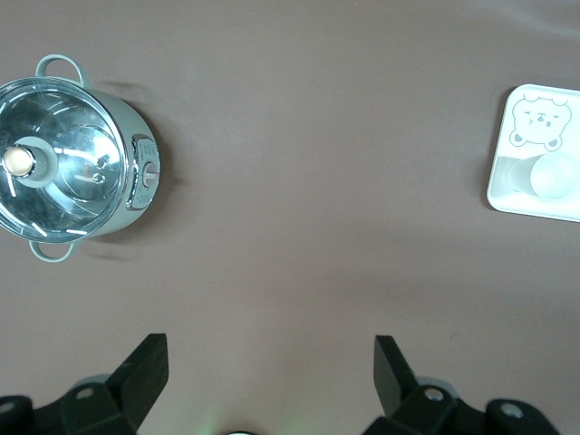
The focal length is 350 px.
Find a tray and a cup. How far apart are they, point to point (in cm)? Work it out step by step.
Tray: at (535, 109), depth ≈ 60.8 cm
Cup: at (552, 175), depth ≈ 57.3 cm
Gap across the image ≈ 12.0 cm
Depth gap = 60.8 − 57.3 = 3.5 cm
Total distance = √(gap across the image² + depth gap²) = √(12.0² + 3.5²) = 12.5 cm
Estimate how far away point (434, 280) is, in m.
0.658
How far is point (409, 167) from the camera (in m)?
0.632
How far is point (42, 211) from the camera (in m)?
0.565
